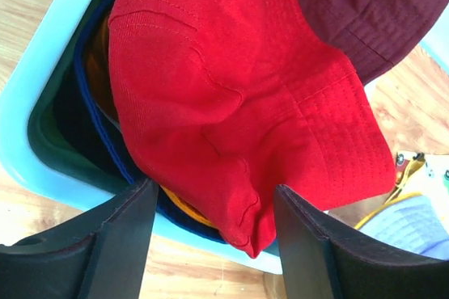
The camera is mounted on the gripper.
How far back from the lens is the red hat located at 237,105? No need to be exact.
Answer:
The camera is 21 centimeters from the red hat located at 237,105.
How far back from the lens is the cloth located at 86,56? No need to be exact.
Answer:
The camera is 16 centimeters from the cloth located at 86,56.
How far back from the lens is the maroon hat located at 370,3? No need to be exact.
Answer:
The camera is 24 centimeters from the maroon hat located at 370,3.
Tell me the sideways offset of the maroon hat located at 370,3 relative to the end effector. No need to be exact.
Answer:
Probably 12 centimeters right.
